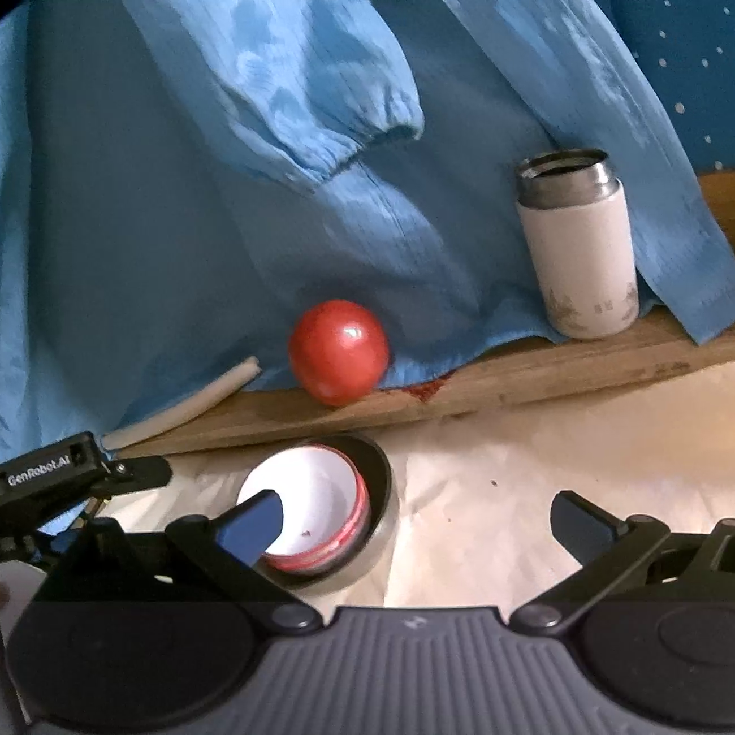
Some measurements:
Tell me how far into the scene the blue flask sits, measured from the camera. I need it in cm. Not in this picture
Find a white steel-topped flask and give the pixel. [578, 249]
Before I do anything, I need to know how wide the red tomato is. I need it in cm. About 6.9 cm
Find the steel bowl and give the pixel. [380, 481]
